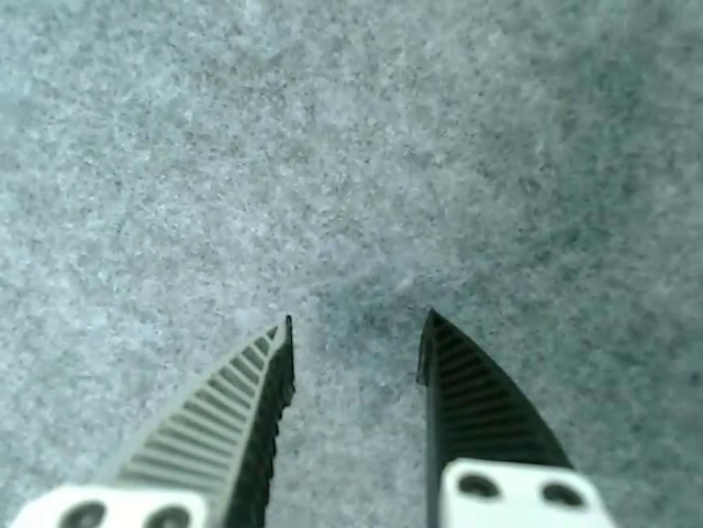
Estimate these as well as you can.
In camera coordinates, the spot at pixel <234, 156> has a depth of 0.126 m.
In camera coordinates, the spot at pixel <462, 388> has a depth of 0.096 m.
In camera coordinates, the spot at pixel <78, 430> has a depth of 0.138 m.
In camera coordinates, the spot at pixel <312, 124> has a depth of 0.125 m.
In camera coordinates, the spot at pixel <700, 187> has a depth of 0.123 m.
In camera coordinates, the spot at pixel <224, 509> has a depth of 0.072 m.
